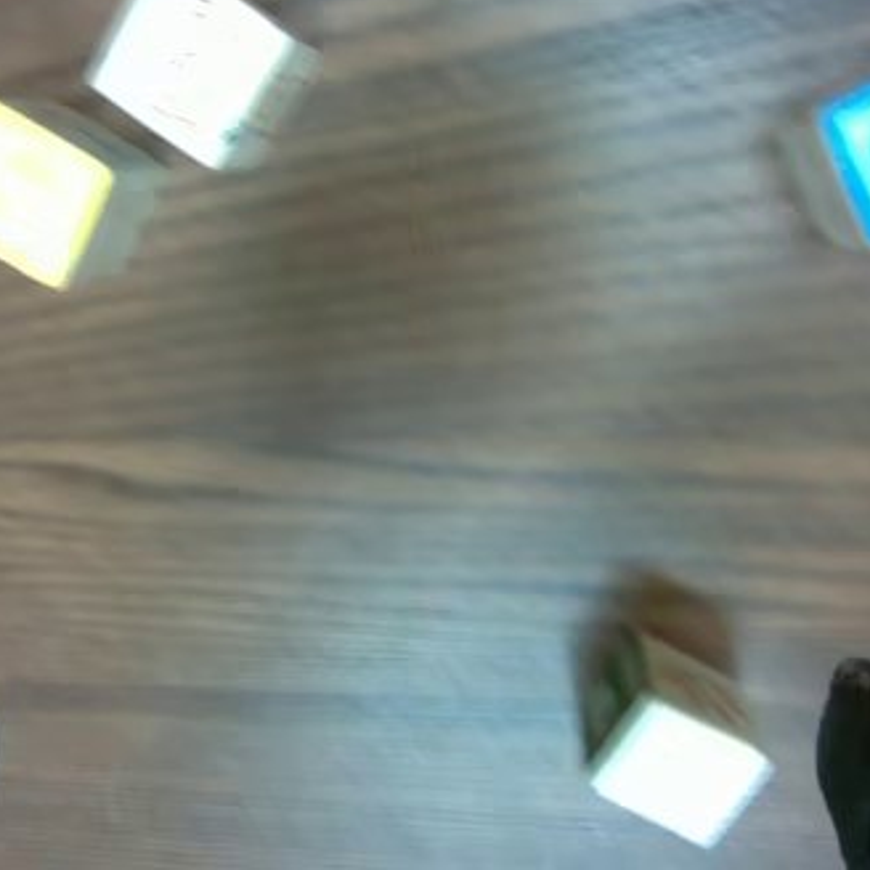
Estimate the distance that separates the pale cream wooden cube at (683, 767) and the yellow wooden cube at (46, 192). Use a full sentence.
The Euclidean distance from the pale cream wooden cube at (683, 767) to the yellow wooden cube at (46, 192) measures 18.5 cm.
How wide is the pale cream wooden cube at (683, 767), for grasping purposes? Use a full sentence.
The width of the pale cream wooden cube at (683, 767) is 4.7 cm.
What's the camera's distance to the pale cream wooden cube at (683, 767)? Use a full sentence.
The pale cream wooden cube at (683, 767) is at a depth of 19.2 cm.
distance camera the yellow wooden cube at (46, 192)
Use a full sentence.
Relative to the camera, the yellow wooden cube at (46, 192) sits at a depth of 17.4 cm.
